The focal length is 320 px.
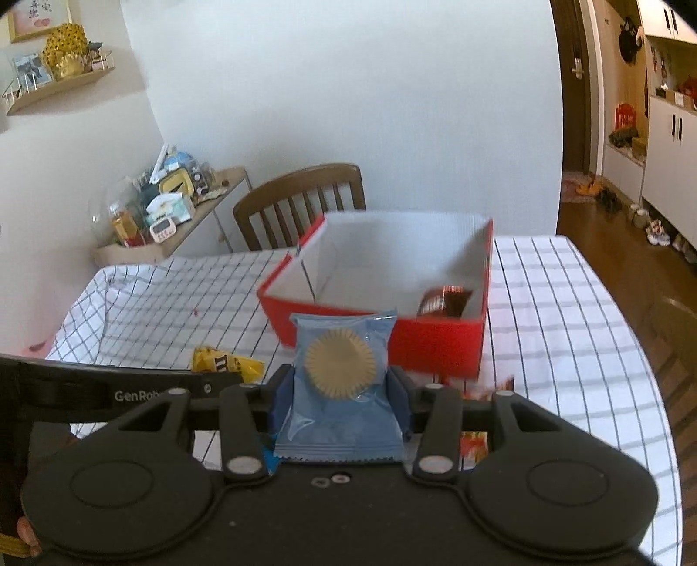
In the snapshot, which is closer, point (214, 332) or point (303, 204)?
point (214, 332)

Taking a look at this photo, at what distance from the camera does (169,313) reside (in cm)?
60.9

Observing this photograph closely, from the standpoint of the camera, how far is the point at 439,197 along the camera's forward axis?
1.184 metres

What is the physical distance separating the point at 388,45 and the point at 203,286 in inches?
37.17

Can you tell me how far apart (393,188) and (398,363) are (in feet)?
3.157

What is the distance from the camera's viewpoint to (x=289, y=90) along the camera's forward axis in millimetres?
983

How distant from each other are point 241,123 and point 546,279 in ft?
3.794

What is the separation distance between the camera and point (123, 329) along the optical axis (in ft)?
1.994

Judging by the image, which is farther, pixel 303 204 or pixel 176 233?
pixel 303 204

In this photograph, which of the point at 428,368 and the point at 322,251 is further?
the point at 322,251

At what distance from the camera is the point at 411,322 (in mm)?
313

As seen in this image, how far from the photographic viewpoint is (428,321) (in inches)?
11.98

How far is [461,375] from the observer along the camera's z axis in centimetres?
35.2

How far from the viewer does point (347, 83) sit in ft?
3.099

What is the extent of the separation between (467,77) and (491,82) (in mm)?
89

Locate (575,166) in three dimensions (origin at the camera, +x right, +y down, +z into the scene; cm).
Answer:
(213.6, -119.0, 222.9)

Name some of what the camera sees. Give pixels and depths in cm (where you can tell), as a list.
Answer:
- red box (395, 341)
- round cake (340, 374): 12.8 cm
- yellow packet (226, 361)

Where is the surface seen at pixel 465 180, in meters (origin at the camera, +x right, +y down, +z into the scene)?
(0.469, -0.442, 1.114)
